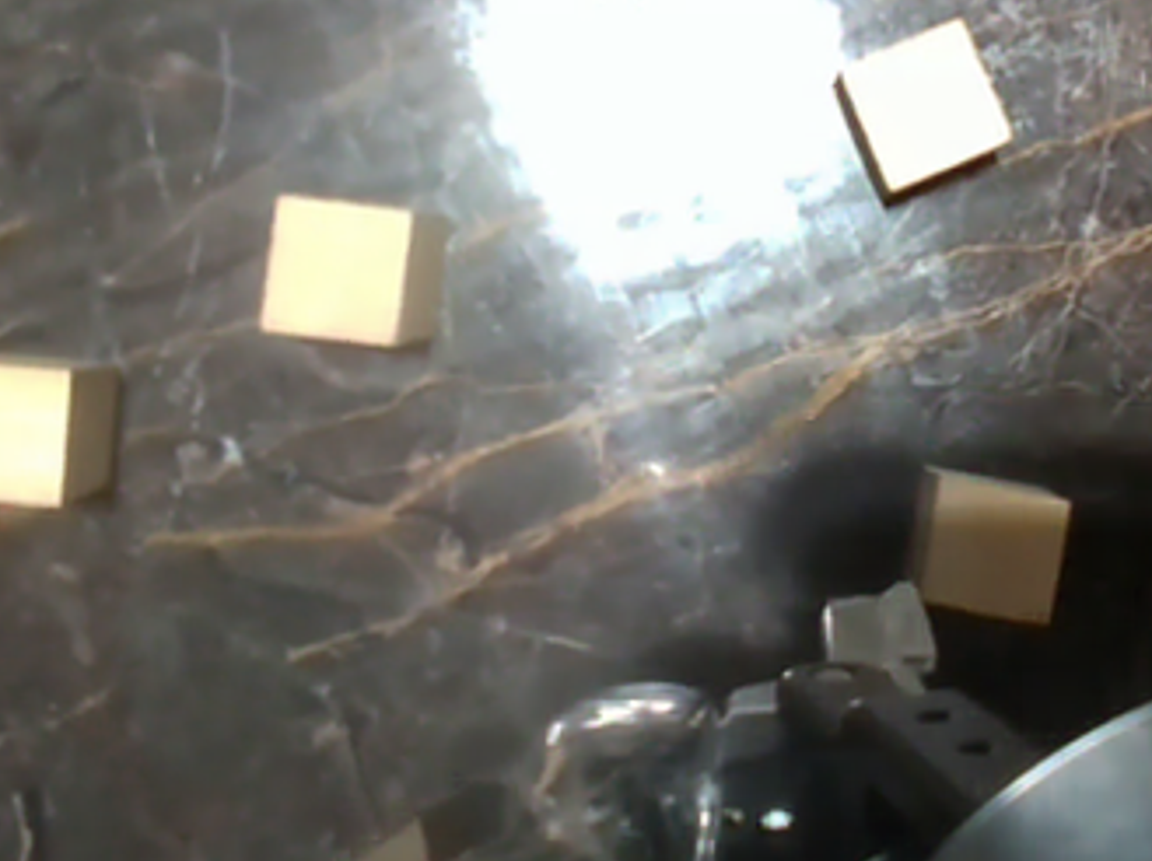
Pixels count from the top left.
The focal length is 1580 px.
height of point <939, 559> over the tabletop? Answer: Roughly 0.017 m
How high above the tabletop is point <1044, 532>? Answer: Roughly 0.017 m
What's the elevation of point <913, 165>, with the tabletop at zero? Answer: Roughly 0.018 m
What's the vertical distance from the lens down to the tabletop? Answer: Roughly 0.246 m
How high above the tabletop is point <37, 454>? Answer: Roughly 0.020 m
